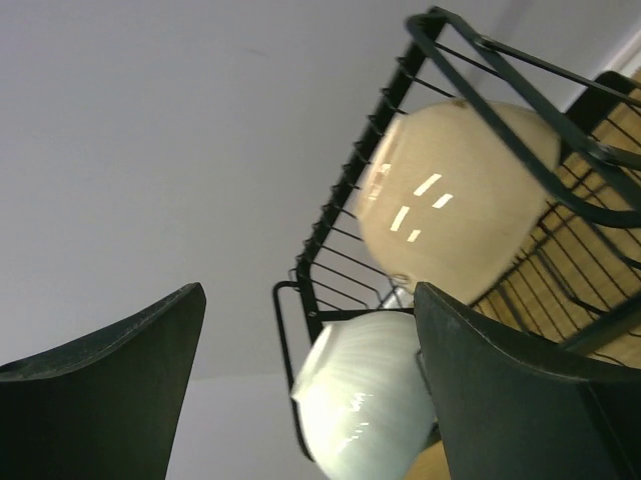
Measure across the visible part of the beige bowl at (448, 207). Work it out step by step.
Actual span ≈ 8.5 cm
Opposite edges: (383, 139), (502, 271)
Apparent span = √((502 − 383)² + (271 − 139)²) = 178 px
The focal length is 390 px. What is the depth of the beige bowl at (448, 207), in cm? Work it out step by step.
Distance from the camera = focal length × actual span ÷ apparent span = 390 × 8.5 ÷ 178 = 18.6 cm
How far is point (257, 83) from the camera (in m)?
0.326
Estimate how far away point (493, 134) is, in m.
0.168
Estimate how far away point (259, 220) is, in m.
0.452
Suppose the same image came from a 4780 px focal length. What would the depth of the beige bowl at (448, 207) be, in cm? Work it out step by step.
Distance from the camera = focal length × actual span ÷ apparent span = 4780 × 8.5 ÷ 178 = 228.3 cm
